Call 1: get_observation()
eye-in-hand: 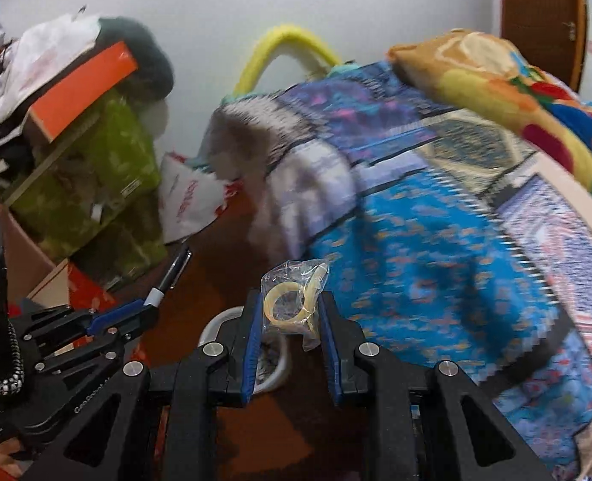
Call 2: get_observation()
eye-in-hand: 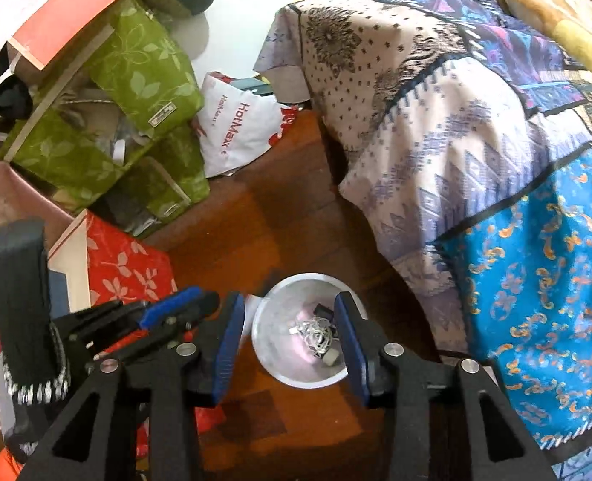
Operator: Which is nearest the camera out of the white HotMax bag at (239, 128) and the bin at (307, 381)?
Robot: bin
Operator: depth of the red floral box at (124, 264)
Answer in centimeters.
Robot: 50.9
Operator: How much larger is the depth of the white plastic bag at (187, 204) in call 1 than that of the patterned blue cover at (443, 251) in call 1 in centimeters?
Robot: 62.7
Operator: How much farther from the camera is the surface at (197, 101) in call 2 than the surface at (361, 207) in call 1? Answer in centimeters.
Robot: 15.7
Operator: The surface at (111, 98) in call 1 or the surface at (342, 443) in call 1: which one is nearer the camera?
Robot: surface at (111, 98) in call 1
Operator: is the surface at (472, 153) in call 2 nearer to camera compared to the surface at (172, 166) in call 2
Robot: yes
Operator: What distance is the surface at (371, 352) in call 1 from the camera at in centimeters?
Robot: 7.7
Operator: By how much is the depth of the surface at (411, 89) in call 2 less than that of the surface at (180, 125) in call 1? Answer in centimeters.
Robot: 78.7
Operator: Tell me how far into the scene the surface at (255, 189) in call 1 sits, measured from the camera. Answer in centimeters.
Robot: 44.7
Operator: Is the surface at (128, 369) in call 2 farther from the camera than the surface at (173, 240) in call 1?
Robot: no
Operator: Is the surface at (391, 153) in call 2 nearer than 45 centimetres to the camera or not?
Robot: yes
